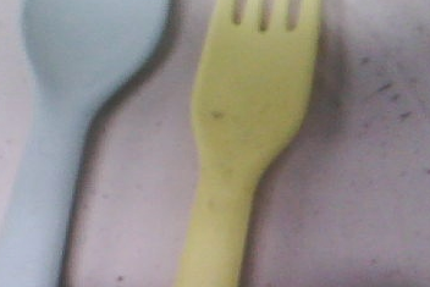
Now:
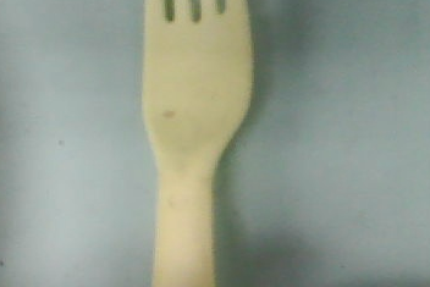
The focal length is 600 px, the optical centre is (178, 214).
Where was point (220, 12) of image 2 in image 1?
moved
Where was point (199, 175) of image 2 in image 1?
moved
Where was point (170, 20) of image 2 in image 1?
moved
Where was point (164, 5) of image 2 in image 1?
moved
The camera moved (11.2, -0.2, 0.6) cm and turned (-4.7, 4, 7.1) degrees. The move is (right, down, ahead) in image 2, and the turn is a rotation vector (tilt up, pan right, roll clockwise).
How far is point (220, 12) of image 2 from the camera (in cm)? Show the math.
In image 1: it moved, so can't triangulate
Depth ≈ 13.4 cm
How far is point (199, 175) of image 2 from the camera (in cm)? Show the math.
In image 1: it moved, so can't triangulate
Depth ≈ 12.3 cm
